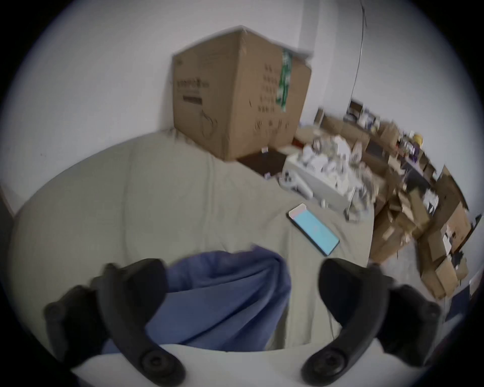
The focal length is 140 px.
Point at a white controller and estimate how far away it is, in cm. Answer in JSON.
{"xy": [290, 180], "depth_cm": 47.3}
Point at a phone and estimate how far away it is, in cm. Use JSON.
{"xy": [300, 215], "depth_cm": 38.5}
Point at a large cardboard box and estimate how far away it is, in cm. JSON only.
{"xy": [231, 105], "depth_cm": 42.7}
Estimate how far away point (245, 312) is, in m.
0.174
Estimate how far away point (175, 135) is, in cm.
69.3
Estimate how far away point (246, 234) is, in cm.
32.0
